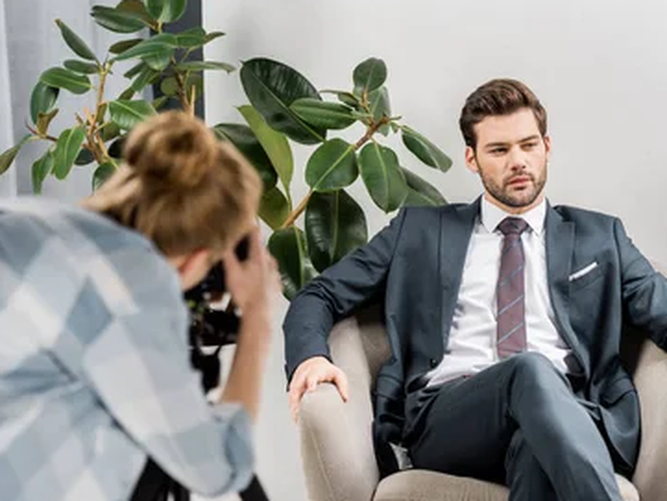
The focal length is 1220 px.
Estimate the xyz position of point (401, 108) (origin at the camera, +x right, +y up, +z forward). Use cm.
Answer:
(19, 38, 330)

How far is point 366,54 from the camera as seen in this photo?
3.36 meters

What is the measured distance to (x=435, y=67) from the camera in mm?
3257

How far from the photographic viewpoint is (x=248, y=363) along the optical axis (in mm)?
1213

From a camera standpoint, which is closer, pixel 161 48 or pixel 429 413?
pixel 429 413

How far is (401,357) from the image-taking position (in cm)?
259

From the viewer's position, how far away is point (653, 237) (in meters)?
3.00

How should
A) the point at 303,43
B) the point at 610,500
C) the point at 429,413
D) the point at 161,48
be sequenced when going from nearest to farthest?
the point at 610,500 < the point at 429,413 < the point at 161,48 < the point at 303,43

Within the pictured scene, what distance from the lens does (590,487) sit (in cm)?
200

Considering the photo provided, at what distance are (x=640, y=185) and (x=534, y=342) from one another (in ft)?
2.21

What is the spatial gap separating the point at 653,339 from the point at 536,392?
0.44 m

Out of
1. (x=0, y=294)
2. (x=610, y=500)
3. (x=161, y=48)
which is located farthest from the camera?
(x=161, y=48)

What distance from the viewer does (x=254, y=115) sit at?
3.05 metres

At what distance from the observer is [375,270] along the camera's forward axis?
2.65m

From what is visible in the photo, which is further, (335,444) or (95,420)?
(335,444)

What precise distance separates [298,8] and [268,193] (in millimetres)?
666

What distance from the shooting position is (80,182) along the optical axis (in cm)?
347

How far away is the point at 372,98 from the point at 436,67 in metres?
0.37

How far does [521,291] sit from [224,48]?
1401 millimetres

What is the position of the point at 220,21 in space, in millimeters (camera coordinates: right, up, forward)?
(-327, 667, 3594)

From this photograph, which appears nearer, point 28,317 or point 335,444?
point 28,317

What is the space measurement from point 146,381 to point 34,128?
236 centimetres

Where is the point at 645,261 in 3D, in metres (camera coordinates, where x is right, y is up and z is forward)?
(0.67, -0.02, 2.60)
